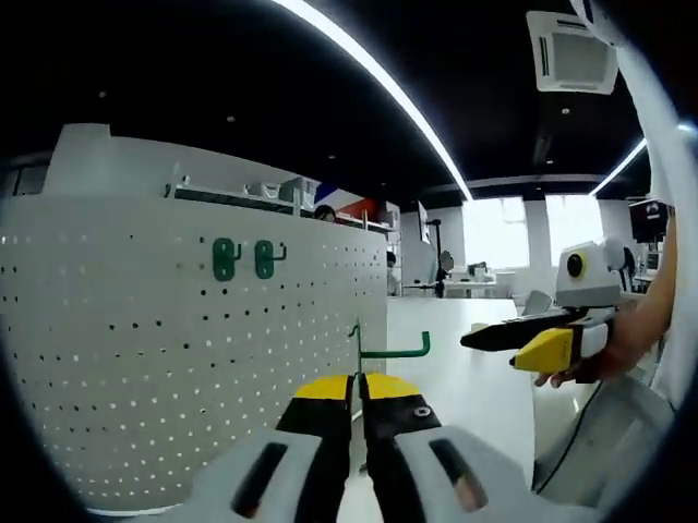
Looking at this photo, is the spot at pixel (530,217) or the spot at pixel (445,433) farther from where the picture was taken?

the spot at pixel (530,217)

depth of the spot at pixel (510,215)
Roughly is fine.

about 4.6 m

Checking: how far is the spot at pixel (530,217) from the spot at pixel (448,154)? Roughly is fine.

about 3.4 m

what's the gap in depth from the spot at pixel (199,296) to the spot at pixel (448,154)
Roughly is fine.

about 2.7 m

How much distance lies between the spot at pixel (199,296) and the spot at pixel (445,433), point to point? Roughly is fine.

about 0.2 m

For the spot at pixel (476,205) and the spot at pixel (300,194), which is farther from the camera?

the spot at pixel (476,205)

